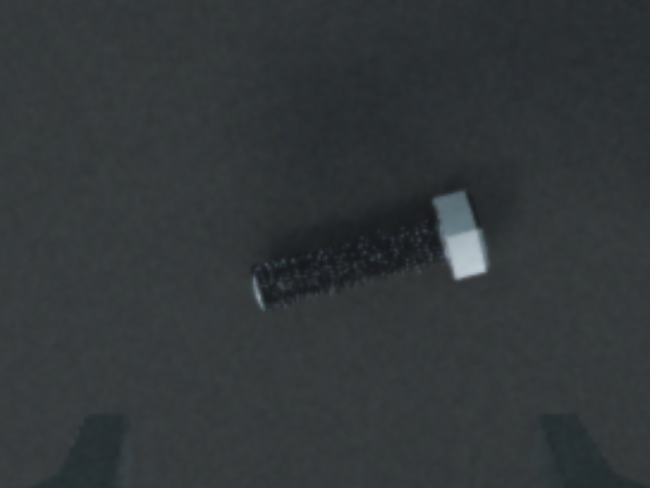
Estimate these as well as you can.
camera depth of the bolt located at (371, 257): 179 mm
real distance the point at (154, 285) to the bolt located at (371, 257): 46 mm
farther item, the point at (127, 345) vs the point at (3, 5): the point at (127, 345)
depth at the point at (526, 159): 182 mm
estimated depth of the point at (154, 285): 191 mm
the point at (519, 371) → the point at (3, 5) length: 131 mm
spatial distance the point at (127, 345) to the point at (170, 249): 25 mm
